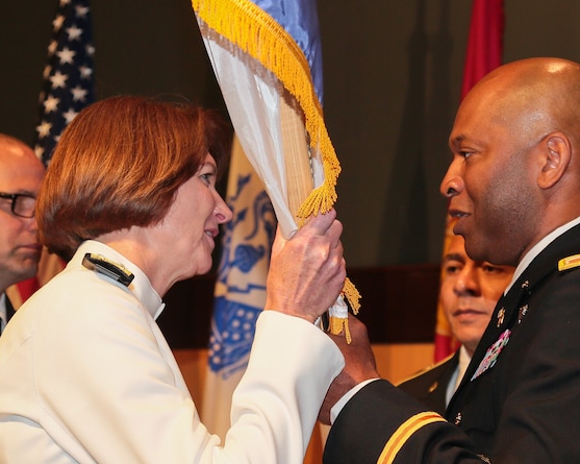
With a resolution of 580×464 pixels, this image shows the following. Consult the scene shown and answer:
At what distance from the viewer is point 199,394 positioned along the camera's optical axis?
4.80 meters

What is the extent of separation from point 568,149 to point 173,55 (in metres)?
3.41

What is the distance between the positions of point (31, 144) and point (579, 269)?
13.5 ft

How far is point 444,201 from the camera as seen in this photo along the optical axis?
4332mm

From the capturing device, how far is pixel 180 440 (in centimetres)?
144

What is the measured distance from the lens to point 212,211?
5.92ft

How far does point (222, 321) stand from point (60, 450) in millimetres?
2293

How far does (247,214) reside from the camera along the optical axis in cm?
390

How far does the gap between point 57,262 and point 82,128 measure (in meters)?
2.12

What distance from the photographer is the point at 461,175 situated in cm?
192

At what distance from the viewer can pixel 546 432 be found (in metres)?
1.45

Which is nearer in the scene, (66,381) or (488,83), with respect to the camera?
(66,381)

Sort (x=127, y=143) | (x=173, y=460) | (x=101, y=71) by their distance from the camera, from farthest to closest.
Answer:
(x=101, y=71) → (x=127, y=143) → (x=173, y=460)

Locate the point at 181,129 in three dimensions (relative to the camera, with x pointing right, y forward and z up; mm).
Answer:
(-178, 1791, 167)

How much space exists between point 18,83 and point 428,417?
422 cm

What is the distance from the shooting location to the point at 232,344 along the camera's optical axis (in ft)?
12.4

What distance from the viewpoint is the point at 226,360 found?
3790 mm

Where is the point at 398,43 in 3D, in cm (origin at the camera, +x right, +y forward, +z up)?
(45, 452, 78)

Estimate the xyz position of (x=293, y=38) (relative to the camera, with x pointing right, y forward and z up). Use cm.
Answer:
(1, 184, 33)

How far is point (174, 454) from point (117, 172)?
49 cm

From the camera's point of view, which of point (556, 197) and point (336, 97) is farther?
point (336, 97)

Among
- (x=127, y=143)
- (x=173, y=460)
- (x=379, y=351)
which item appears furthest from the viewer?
(x=379, y=351)

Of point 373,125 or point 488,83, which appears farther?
point 373,125
